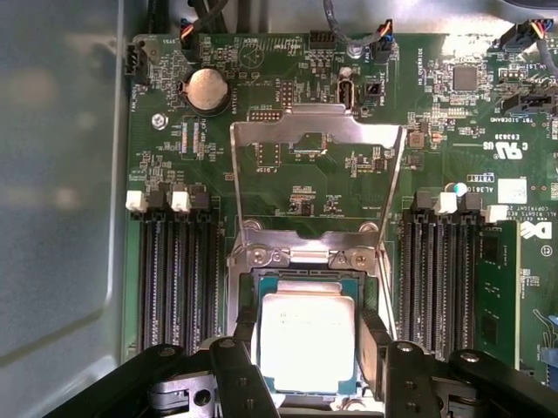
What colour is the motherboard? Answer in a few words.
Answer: Green
What's the extra depth of the spot at pixel (300,47) beyond the spot at pixel (22,395), in centimeters? Just the number.
Answer: 5.5
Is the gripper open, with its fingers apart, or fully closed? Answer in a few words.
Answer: Open, fingers apart
Tell me the distance between the spot at pixel (300,47) and the spot at pixel (118,61). Give it in centimeters. Just the number.
Answer: 8.8
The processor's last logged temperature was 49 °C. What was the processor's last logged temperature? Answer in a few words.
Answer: 49 °C
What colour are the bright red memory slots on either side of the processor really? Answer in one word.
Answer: Black
Give the depth of the motherboard at (200,149) relative to the camera. Give it in centimeters. Just the number.
Answer: 16.7
how far away is the spot at pixel (157,380) from the camera in this shot
Give it in centimeters. Just the number.
Answer: 9.1
